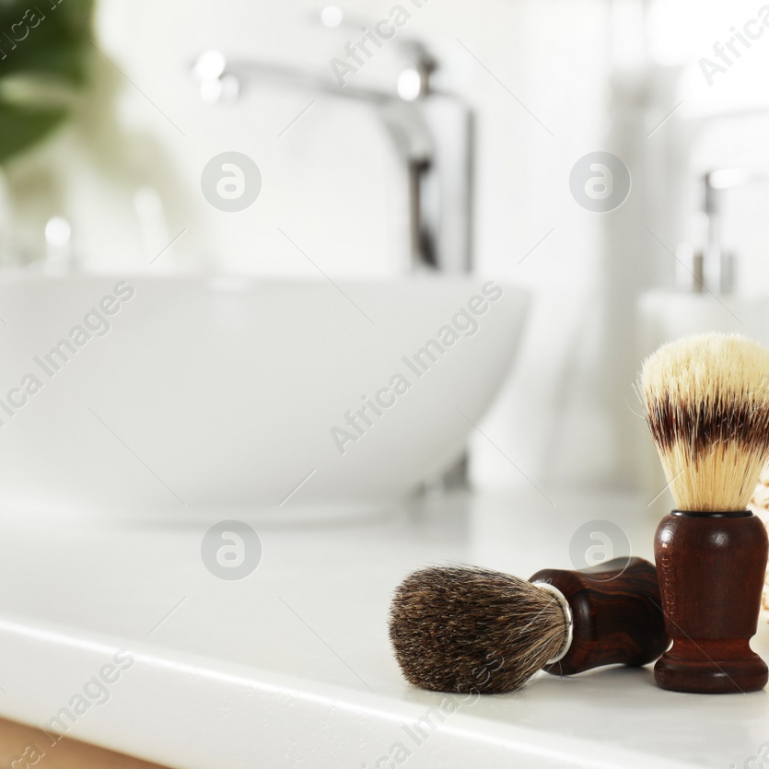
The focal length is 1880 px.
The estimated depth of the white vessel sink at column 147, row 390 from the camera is 87.6cm.
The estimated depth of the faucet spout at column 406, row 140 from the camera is 107.3cm.
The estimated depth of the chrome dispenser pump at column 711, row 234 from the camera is 92.9cm.
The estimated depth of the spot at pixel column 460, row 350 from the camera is 93.0cm.
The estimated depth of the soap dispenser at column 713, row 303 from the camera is 90.3cm.
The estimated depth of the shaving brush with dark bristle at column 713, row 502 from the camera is 61.8cm.
